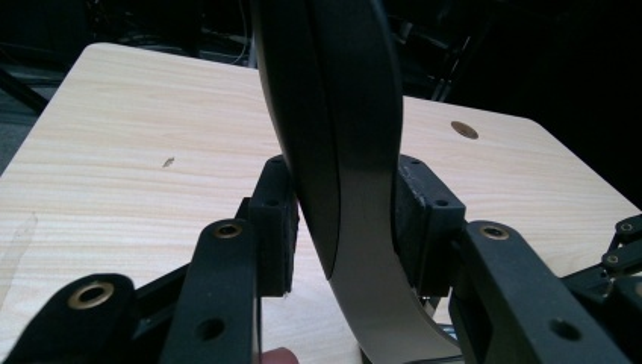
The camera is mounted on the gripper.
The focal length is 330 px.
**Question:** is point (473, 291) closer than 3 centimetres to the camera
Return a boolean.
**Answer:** False

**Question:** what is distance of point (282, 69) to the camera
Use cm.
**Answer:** Its depth is about 6 centimetres.

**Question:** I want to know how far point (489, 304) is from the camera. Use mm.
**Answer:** It's about 60 millimetres away.

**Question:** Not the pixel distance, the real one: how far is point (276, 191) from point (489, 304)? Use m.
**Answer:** ~0.05 metres

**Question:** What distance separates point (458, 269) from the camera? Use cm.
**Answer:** Looks like 8 centimetres.

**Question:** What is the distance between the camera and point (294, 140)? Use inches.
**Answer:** The depth is 3 inches.

